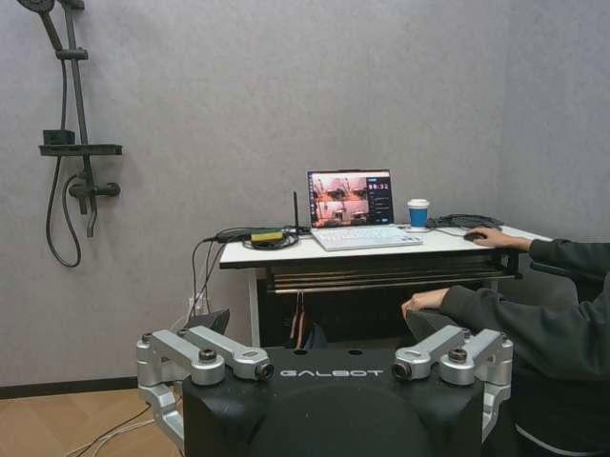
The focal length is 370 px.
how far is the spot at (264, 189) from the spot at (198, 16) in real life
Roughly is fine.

Around 0.7 m.

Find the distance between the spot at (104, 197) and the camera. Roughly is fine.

Roughly 1.6 m.

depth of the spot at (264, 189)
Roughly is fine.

About 1.6 m.

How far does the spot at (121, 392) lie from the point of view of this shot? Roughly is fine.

Roughly 1.7 m from the viewpoint.

